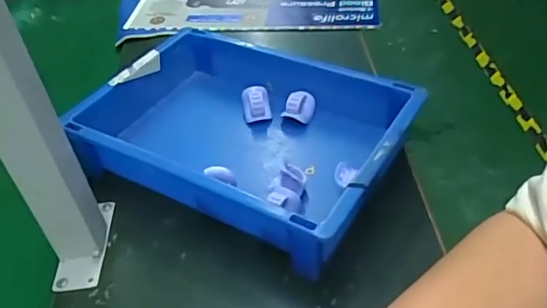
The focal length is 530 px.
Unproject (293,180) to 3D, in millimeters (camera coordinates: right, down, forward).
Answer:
(18, 24, 477)

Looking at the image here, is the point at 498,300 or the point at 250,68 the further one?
the point at 250,68

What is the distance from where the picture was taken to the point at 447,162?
1614 millimetres

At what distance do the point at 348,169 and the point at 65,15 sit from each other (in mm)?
743

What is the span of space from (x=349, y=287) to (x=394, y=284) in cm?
4.1

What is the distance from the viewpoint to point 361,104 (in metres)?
0.571

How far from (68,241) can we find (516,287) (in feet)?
1.159

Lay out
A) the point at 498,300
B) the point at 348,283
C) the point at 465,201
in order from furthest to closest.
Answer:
the point at 465,201 → the point at 348,283 → the point at 498,300

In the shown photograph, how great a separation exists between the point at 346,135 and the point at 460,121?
1296 millimetres

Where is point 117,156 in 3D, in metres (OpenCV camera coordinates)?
(-0.147, 0.002, 0.498)

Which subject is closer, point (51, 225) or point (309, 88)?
point (51, 225)

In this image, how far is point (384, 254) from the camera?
462 mm

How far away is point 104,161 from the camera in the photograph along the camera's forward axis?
0.527 metres

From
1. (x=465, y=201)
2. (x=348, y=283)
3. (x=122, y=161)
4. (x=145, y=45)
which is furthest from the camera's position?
(x=465, y=201)

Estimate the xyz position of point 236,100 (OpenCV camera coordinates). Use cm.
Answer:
(-4.4, -6.3, 62.3)

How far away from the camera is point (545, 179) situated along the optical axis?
35.9cm

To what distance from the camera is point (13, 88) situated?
35.7 centimetres

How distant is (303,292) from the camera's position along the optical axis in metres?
0.433

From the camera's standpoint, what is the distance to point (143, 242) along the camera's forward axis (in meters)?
0.485

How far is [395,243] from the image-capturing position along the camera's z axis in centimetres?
47.2

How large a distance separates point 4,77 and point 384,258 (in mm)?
329

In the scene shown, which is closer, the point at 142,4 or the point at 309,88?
the point at 309,88

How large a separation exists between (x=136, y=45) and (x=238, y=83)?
0.247 m
